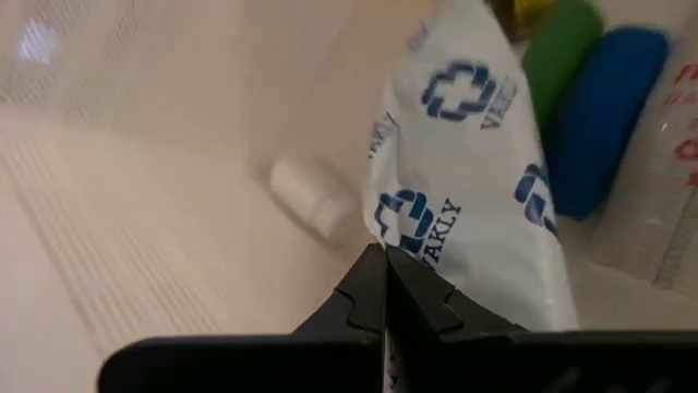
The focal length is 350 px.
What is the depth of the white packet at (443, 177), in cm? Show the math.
Physical span ≈ 5.9 cm
Edge pixels: (364, 194), (541, 157)
Apparent span = √((541 − 364)² + (194 − 157)²) = 181 px
Distance from the camera = focal length × physical span ÷ apparent span = 350 × 5.9 ÷ 181 = 11.4 cm
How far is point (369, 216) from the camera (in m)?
0.12
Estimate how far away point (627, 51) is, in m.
0.19
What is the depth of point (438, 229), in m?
0.11
